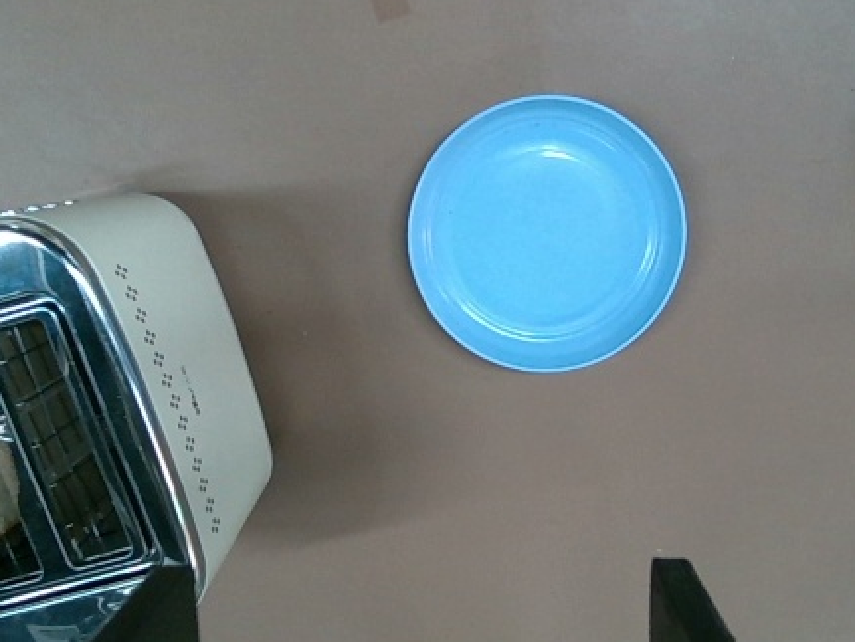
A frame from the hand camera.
Where does the blue plate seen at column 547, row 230 sit, left or right, with respect to the gripper? -> Looks like right.
Is the toaster left or right of the gripper, and by how much? A rough figure will do. -> Maybe 16 cm to the left.
what is distance of the toaster to the camera
A rough figure will do. -> 47 cm from the camera.
